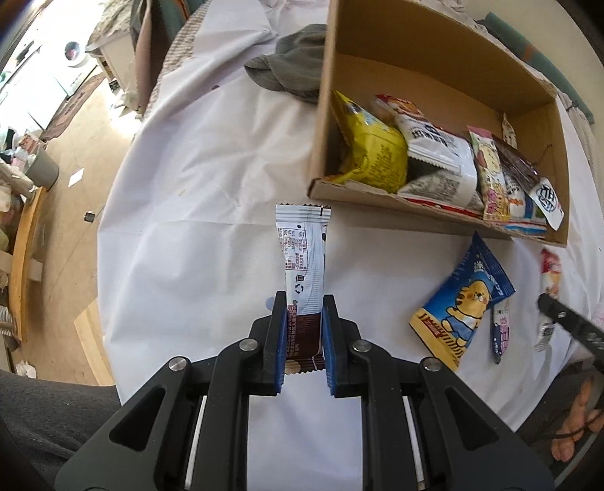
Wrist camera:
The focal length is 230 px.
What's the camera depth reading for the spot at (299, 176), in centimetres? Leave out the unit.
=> 20.7
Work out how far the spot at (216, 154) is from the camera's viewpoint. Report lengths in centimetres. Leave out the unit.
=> 21.2
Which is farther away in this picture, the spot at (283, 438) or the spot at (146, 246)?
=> spot at (146, 246)
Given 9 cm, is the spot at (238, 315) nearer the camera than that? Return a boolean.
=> False
